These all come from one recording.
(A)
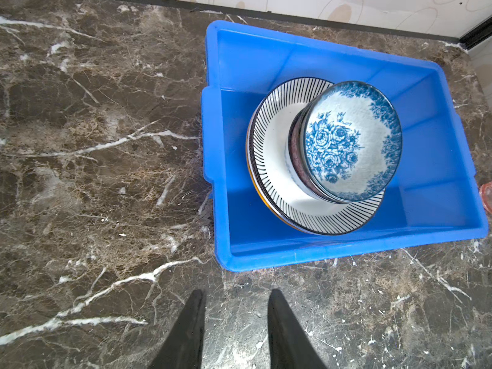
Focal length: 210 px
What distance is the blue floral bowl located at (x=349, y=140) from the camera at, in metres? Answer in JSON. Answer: {"result_m": 0.267}
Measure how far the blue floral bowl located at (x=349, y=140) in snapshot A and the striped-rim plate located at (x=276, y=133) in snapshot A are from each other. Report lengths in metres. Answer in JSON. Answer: {"result_m": 0.093}
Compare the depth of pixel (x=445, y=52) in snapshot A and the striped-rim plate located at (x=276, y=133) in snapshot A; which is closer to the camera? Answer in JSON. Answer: {"result": "striped-rim plate located at (x=276, y=133) in snapshot A"}
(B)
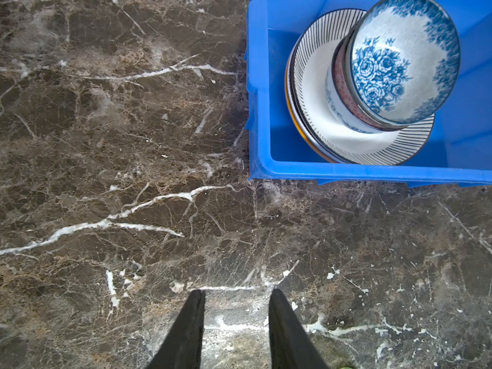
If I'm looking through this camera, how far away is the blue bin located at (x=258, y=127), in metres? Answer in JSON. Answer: {"result_m": 0.190}
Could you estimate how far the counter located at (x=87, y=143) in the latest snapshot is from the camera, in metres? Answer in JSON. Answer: {"result_m": 0.242}
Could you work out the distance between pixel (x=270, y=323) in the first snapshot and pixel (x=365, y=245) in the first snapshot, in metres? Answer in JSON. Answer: {"result_m": 0.178}
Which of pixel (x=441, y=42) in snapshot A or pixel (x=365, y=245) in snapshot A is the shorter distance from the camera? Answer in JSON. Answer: {"result": "pixel (x=365, y=245) in snapshot A"}
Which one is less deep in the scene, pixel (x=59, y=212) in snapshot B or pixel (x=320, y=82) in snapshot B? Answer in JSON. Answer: {"result": "pixel (x=59, y=212) in snapshot B"}
